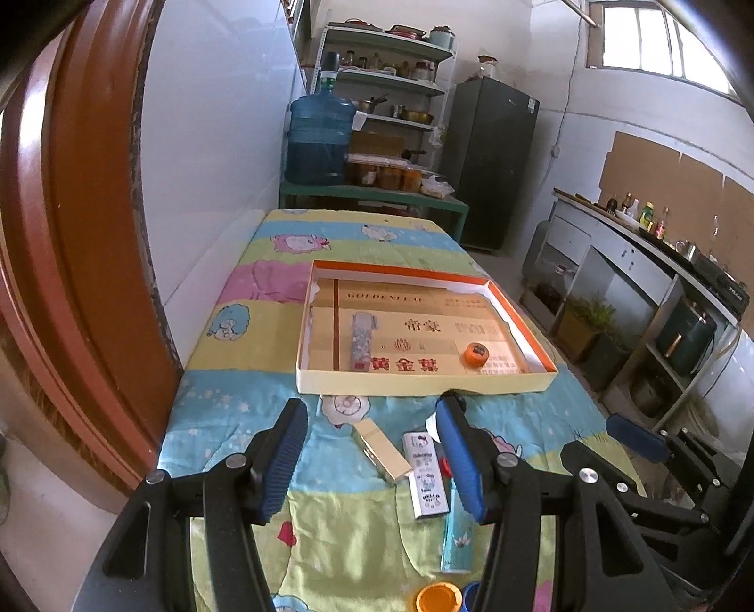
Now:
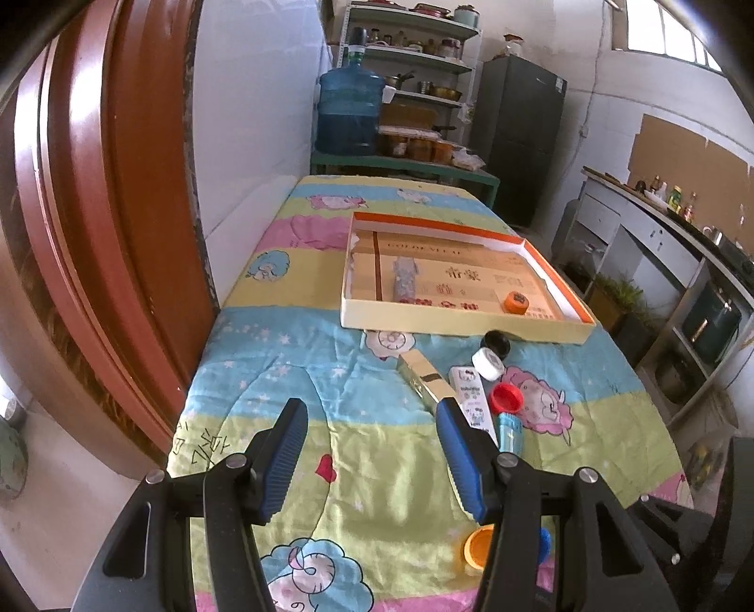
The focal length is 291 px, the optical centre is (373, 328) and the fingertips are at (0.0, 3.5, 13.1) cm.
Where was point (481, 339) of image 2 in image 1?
[437, 399]
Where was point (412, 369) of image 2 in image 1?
[364, 439]
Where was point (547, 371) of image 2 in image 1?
[505, 426]
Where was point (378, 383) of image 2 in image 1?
[333, 452]
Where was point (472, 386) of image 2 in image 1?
[424, 452]
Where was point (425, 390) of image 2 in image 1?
[377, 460]
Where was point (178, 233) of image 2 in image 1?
[136, 309]
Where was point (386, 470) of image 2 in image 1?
[341, 535]
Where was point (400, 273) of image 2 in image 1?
[357, 333]
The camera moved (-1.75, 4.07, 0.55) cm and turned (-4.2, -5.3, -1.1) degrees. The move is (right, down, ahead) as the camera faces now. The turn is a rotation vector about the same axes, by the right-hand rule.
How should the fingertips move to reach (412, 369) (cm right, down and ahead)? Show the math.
In image 1: (364, 439)
Lens distortion: too large to triangulate
Depth by eye ≈ 21.7 cm
Right of the camera = (x − centre x) × depth ÷ focal length = (412 − 373) × 21.7 ÷ 291 = 2.9 cm
Down from the camera = (y − centre y) × depth ÷ focal length = (369 − 328) × 21.7 ÷ 291 = 3.1 cm
Offset = (right, down, depth) − fingertips = (2.9, 3.1, 21.7) − (0.0, 3.5, 13.1) = (2.9, -0.4, 8.6) cm
Between the fingers? no
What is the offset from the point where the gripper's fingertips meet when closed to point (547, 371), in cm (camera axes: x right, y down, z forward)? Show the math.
In image 1: (505, 426)
Lens distortion: too large to triangulate
Depth by eye ≈ 25.1 cm
Right of the camera ≈ 17.4 cm
Down from the camera ≈ 4.3 cm
Offset = (right, down, depth) − fingertips = (17.4, 4.3, 25.1) − (0.0, 3.5, 13.1) = (17.4, 0.8, 12.0) cm
Between the fingers? no
